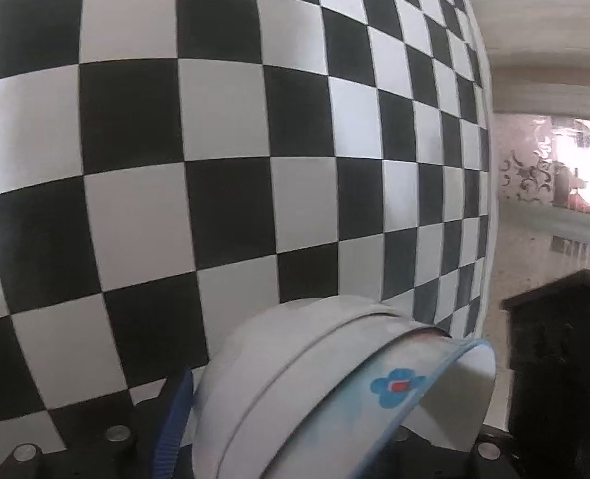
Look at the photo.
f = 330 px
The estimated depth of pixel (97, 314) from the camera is 9.8 centimeters.
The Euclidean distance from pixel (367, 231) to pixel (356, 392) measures 11.4 centimeters.
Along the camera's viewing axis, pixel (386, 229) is 18.7 centimeters out.
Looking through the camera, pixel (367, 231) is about 17.7 centimeters away.
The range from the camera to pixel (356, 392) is 7.4 centimeters.
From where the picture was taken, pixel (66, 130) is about 8.5 centimeters away.
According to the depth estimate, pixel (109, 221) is 9.8 centimeters from the camera.
